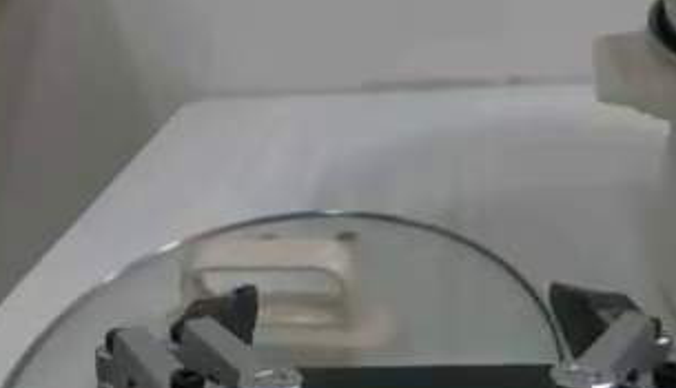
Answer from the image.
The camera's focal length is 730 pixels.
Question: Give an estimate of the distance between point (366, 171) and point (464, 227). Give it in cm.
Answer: Just about 10.9cm.

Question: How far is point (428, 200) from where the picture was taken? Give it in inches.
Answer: It's 20.3in away.

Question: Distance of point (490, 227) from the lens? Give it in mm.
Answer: It's about 478mm away.

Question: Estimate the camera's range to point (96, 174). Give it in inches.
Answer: Looks like 31.6in.

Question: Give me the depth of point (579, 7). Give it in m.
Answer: 0.646m.

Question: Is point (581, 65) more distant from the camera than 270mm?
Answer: yes

